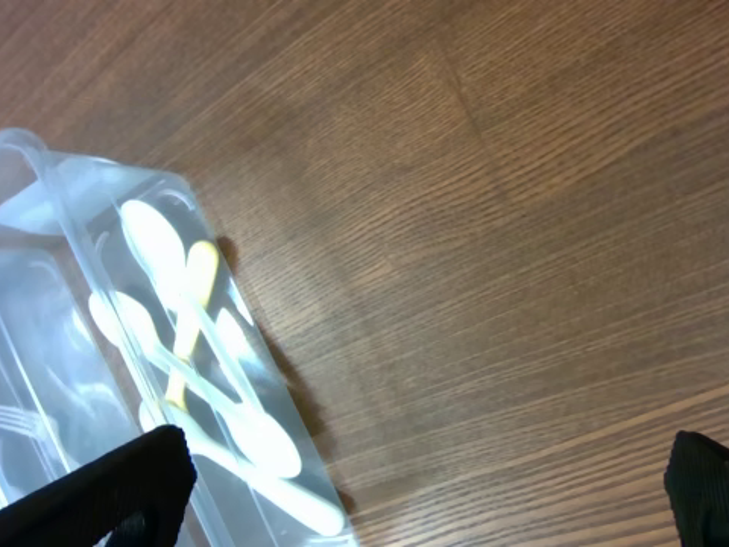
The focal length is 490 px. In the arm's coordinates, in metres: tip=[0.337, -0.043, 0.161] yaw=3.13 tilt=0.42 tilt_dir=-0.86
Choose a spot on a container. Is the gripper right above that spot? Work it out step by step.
Container: at (40, 256)
Where the gripper would land: (523, 303)
Offset right in the image ≈ -0.356 m
Offset up in the image ≈ 0.015 m
Image right, in the arm's axes = (cos(yaw), sin(yaw)) = (cos(3.13), sin(3.13)) = (-1.000, 0.012)
Image up, in the arm's axes = (-sin(yaw), cos(yaw)) = (-0.012, -1.000)
Move = offset right × image right + offset up × image up = -0.356 × (-1.000, 0.012) + 0.015 × (-0.012, -1.000) = (0.356, -0.019) m
Goal = tip + move = (0.337, -0.043) + (0.356, -0.019) = (0.693, -0.062) m
Length of the move = √(0.356² + (-0.019)²) = 0.357 m
Lined up (within 0.02 m)? 0.357 ≥ 0.02, so no
